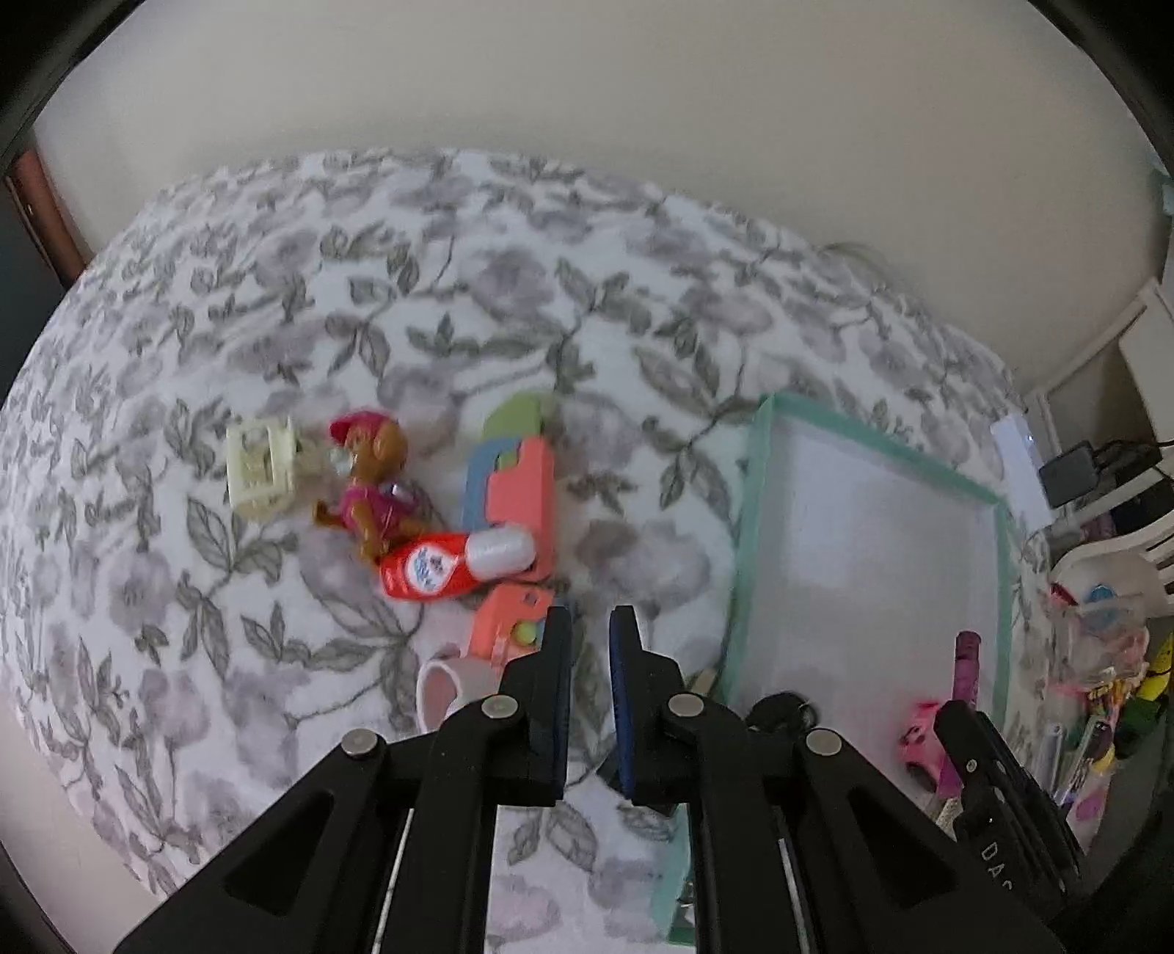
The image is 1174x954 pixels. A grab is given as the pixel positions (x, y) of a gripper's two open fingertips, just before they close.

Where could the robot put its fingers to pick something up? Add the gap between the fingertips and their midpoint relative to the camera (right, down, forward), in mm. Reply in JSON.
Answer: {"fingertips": [[357, 584], [443, 493]], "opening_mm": 61, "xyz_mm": [-87, 16, 200]}

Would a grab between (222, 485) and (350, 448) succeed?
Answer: No

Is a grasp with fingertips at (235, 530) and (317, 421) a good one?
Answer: Yes

